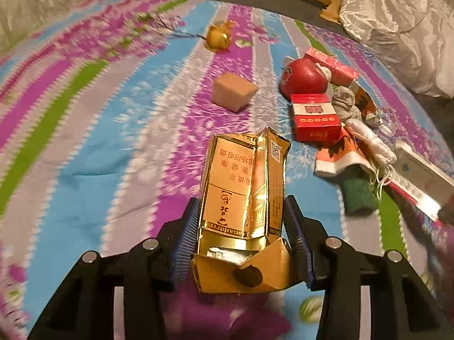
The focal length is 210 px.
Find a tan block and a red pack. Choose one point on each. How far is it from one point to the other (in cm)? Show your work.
Tan block: pixel (232, 92), depth: about 24.9 cm
Red pack: pixel (317, 122), depth: about 24.7 cm
Difference in the image plane: about 10.9 cm
Depth difference = 24.9 - 24.7 = 0.2 cm
Total distance = sqrt(difference in the image plane^2 + depth difference^2) = sqrt(10.9^2 + 0.2^2) = 10.9 cm
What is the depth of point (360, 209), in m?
0.221
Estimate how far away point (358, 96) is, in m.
0.346
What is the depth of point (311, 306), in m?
0.140
